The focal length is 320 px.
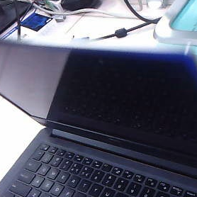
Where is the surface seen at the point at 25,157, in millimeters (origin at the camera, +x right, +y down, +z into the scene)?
(-108, 89, 493)

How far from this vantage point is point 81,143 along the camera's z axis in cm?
46.5

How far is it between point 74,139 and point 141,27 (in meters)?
0.292

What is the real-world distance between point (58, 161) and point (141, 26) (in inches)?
12.96

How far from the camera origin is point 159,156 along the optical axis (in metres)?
0.393

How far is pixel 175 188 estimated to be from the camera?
0.358 meters

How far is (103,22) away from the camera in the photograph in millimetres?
720

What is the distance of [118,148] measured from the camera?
429mm

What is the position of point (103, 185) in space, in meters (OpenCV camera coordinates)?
(0.007, 0.109, 0.402)

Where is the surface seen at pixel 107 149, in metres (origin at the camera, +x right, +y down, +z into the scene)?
(0.012, 0.070, 0.436)

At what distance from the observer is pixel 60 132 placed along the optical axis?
1.616 feet

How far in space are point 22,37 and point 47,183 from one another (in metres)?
0.434

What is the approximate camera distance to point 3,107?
2.106ft

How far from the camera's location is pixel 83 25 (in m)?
0.747

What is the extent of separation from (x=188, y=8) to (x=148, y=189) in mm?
253

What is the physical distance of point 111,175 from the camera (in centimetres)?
40.6

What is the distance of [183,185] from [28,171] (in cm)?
22.5

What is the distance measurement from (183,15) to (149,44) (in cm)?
16.1
